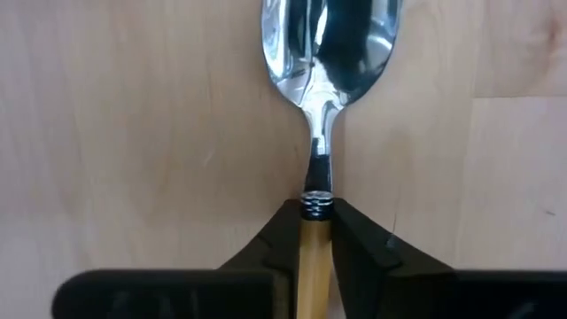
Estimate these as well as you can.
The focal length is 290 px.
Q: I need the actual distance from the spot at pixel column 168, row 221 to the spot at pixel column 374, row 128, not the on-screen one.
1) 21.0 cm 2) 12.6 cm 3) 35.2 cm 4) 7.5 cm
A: 4
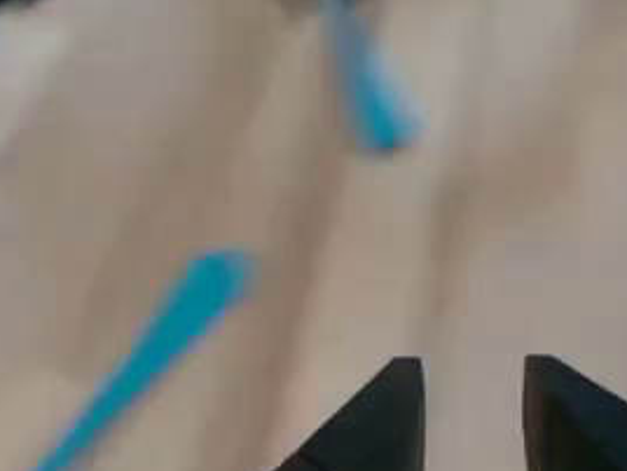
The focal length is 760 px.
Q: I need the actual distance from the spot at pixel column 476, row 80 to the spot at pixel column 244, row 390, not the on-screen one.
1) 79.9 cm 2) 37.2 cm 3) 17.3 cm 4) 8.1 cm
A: 3
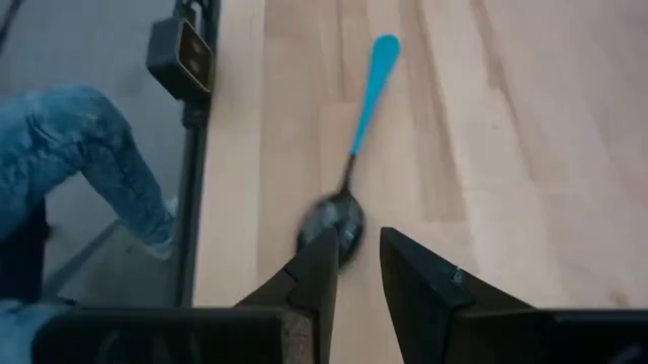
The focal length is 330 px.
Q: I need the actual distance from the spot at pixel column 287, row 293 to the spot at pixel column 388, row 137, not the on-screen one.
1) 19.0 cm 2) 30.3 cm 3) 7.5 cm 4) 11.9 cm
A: 1
